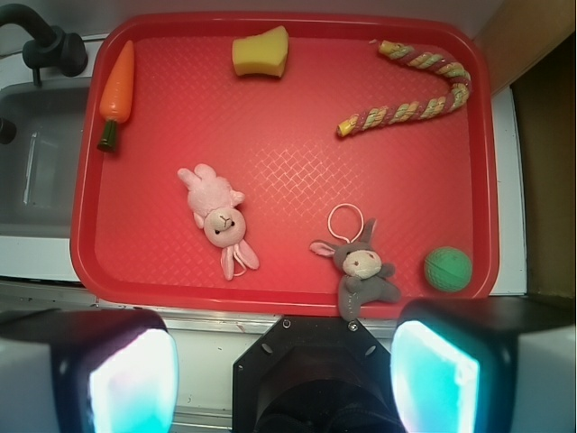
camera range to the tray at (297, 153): 29.7 cm
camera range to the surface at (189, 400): 27.9 cm
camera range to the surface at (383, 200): 28.9 cm
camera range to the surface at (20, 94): 31.4 cm
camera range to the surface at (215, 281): 28.6 cm
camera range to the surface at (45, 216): 30.1 cm
